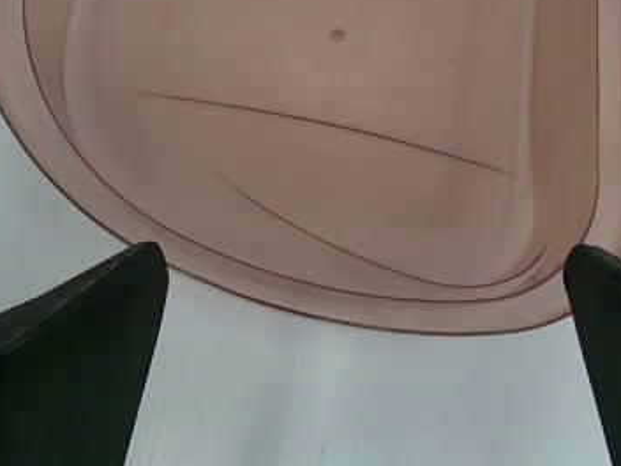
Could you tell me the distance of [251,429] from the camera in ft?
1.24

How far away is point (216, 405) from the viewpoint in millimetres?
381

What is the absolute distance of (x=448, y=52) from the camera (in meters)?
0.46

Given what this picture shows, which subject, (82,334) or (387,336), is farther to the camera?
(387,336)

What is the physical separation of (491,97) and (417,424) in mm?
214

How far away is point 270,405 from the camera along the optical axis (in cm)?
38.3

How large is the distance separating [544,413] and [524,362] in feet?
0.10

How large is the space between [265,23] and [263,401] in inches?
9.42

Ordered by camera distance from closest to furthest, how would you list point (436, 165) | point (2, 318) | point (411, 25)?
1. point (2, 318)
2. point (436, 165)
3. point (411, 25)

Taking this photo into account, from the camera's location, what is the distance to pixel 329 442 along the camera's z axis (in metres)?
0.38

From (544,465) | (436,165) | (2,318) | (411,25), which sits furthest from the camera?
(411,25)

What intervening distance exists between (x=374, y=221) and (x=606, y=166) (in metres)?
0.14

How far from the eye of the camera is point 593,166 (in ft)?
1.14

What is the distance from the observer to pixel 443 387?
393 millimetres

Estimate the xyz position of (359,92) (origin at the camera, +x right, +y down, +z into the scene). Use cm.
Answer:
(3.2, -9.2, 44.3)

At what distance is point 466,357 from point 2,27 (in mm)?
293

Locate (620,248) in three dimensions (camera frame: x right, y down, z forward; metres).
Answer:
(0.148, 0.008, 0.318)

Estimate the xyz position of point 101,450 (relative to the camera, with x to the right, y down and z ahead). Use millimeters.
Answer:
(-35, 37, 125)

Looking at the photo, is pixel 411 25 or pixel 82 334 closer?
pixel 82 334

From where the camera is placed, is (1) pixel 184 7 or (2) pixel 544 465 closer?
(2) pixel 544 465

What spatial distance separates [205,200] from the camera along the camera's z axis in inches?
15.82

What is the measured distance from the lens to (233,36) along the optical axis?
17.60 inches

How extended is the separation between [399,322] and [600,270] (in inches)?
6.50
